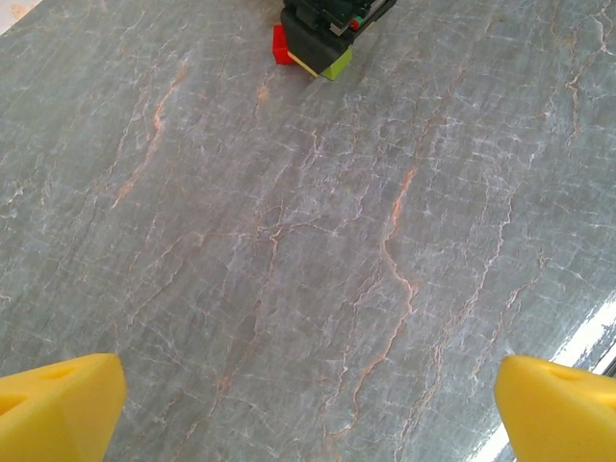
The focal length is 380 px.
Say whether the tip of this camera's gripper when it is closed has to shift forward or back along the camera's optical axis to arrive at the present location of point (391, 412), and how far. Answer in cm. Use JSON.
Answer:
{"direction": "forward", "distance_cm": 18.1}

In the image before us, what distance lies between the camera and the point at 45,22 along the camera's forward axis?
1.537ft

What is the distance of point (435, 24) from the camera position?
0.369 metres

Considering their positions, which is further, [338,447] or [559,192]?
[559,192]

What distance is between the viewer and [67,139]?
15.95 inches

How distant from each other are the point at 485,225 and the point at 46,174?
43.1 centimetres

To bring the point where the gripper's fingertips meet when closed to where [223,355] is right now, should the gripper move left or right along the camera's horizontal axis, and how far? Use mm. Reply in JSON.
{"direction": "left", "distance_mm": 66}

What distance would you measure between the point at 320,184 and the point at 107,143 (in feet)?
0.765

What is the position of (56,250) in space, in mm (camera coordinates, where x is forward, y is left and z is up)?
(365, 240, -18)

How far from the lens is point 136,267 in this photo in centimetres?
34.4

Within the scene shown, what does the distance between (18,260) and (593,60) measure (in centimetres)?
56.5

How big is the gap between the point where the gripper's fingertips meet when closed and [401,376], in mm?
213

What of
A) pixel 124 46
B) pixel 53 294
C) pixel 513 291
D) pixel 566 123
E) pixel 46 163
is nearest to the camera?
pixel 513 291

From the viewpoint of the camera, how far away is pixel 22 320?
0.348 metres

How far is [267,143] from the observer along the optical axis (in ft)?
1.182

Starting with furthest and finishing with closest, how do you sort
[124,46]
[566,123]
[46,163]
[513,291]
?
[124,46] → [46,163] → [566,123] → [513,291]

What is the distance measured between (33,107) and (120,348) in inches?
12.00

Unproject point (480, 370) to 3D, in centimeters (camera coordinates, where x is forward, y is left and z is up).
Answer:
(27.3, -12.9, -10.0)

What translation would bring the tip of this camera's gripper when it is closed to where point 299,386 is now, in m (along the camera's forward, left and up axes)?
(0.197, 0.004, -0.084)

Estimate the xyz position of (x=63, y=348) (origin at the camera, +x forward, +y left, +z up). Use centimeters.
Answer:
(33.3, 21.3, -10.4)

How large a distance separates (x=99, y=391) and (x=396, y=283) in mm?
248

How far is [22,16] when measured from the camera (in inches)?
18.88

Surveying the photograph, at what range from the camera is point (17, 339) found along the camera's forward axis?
0.343 meters

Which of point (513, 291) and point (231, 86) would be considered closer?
point (513, 291)

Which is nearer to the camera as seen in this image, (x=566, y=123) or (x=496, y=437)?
(x=496, y=437)

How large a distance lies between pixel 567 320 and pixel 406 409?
0.439ft

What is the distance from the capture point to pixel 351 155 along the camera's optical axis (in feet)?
1.119
